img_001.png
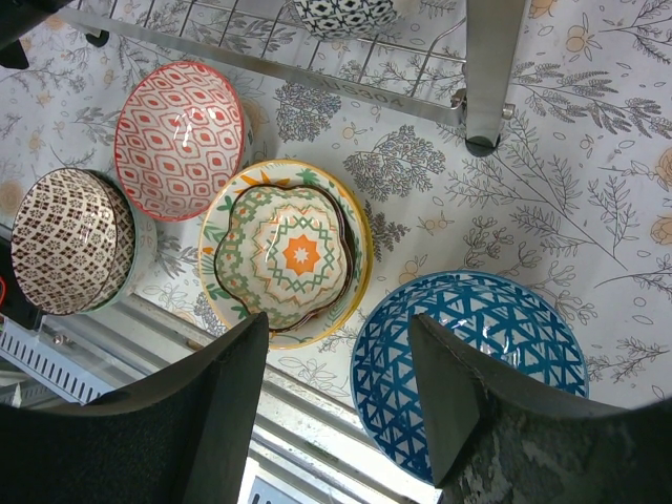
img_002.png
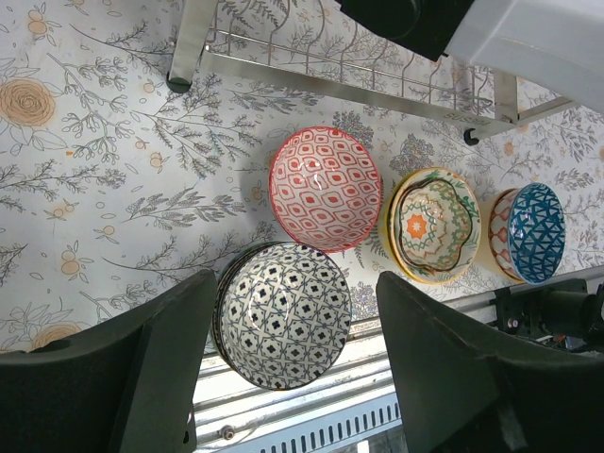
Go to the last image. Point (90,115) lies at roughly 31.3 centimetres from the camera.
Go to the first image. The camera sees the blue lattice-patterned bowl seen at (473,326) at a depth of 24.8 centimetres.
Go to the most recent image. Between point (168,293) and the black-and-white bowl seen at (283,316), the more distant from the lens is the black-and-white bowl seen at (283,316).
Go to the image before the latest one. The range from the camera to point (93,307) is 31.9 centimetres.
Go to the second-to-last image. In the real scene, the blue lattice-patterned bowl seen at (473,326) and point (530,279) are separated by 6.2 centimetres, point to point.
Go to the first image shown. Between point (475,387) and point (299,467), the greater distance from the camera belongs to point (299,467).
